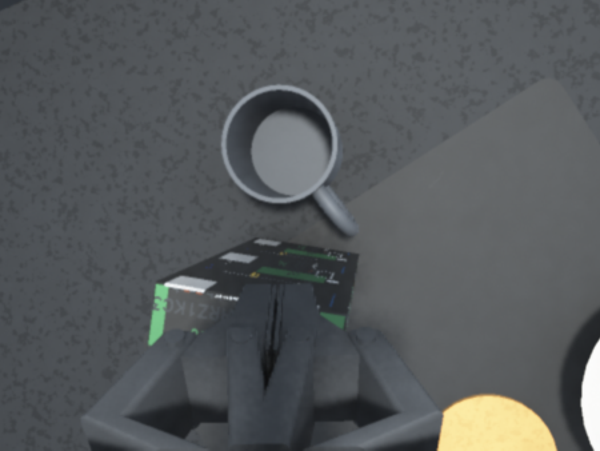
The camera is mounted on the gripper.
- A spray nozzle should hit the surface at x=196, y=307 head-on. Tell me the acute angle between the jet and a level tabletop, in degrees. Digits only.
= 90
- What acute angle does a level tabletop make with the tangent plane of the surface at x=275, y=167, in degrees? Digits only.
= 0
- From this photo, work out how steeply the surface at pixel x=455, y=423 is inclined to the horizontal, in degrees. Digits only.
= 0
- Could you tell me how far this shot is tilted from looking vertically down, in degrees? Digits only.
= 9
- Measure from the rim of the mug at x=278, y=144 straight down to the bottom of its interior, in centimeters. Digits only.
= 6.3
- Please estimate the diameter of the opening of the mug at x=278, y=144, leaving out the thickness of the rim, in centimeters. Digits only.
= 6.5
